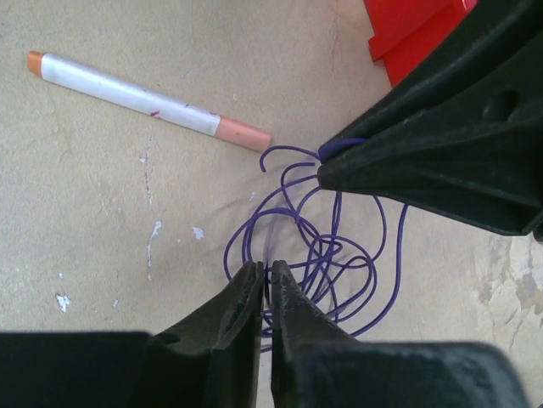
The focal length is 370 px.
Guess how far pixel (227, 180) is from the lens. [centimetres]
Maybe 20.9 centimetres.
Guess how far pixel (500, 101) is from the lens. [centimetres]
Maybe 8.8 centimetres.
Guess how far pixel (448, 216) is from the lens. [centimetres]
Maybe 13.7 centimetres.
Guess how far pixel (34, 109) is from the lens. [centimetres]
Maybe 18.1 centimetres.
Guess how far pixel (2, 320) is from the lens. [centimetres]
Maybe 16.9 centimetres.
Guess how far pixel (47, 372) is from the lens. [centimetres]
Maybe 3.1 centimetres.
